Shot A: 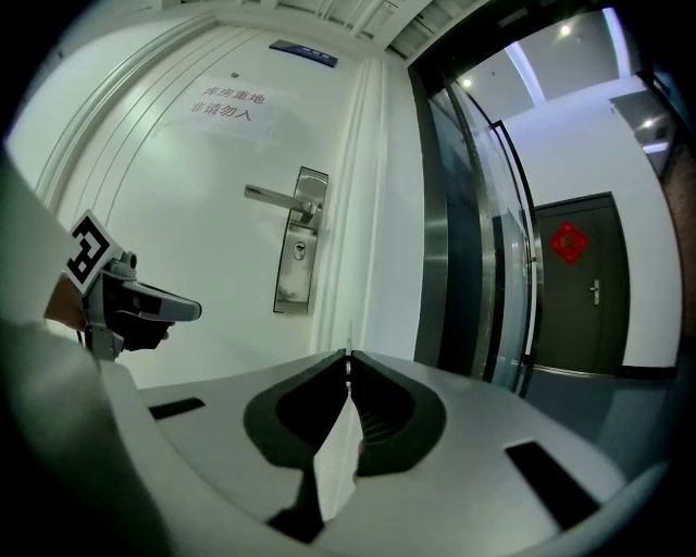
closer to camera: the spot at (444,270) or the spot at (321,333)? Of the spot at (444,270) and the spot at (321,333), nearest the camera position is the spot at (321,333).
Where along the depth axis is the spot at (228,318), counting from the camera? The depth of the spot at (228,318) is 26.8 cm.
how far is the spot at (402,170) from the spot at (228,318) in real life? The segment joining the spot at (228,318) and the spot at (402,170) has a length of 57.4 cm.
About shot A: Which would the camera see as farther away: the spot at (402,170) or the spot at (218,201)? Checking the spot at (402,170) against the spot at (218,201), the farther from the camera turns out to be the spot at (402,170).
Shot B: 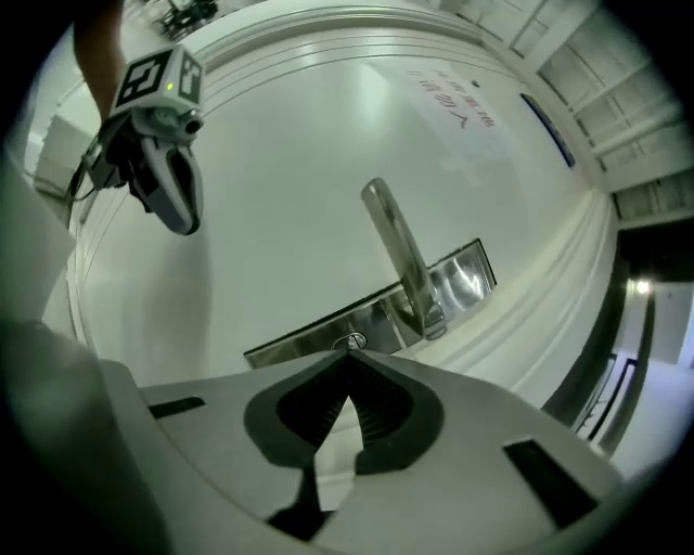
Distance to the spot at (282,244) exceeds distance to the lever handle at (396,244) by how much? Subtracting the depth of the lever handle at (396,244) from that of the spot at (282,244) gives 6.9 cm.
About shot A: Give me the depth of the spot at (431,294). Along the camera's viewing axis, the spot at (431,294) is 41.2 cm out.
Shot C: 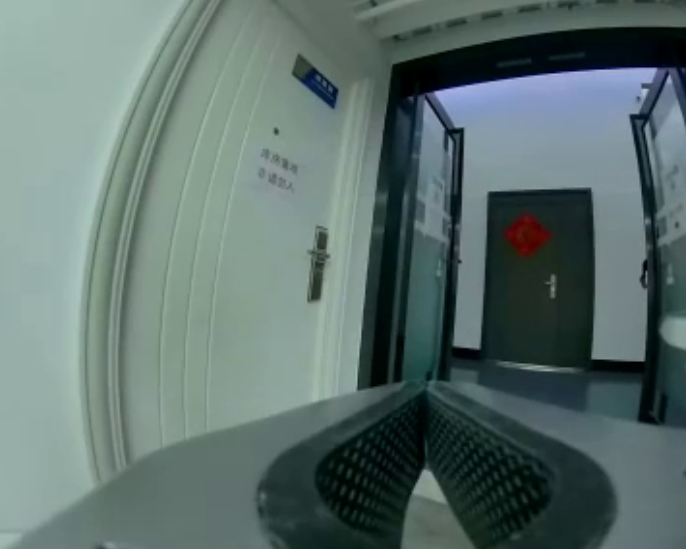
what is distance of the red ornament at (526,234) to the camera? Looking through the camera, the red ornament at (526,234) is about 300.3 cm away.
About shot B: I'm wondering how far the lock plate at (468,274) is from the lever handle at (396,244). The real-world distance between the lever handle at (396,244) and the lock plate at (468,274) is approximately 12.7 cm.
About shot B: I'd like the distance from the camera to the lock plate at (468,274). The lock plate at (468,274) is at a depth of 17.0 cm.
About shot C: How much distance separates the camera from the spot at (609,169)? The range from the camera to the spot at (609,169) is 238.1 cm.
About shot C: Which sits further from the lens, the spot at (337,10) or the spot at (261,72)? Of the pair the spot at (261,72) and the spot at (337,10), the one farther out is the spot at (337,10).
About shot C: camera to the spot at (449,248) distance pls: The image puts the spot at (449,248) at a depth of 188.7 cm.
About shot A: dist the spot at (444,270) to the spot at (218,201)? Straight-line distance, the spot at (444,270) to the spot at (218,201): 53.7 cm.
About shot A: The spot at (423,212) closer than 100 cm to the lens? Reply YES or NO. YES.
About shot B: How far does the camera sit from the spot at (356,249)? Measured from the camera, the spot at (356,249) is 18.0 cm away.
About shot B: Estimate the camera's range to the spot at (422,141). Relative to the camera, the spot at (422,141) sits at a depth of 17.8 cm.
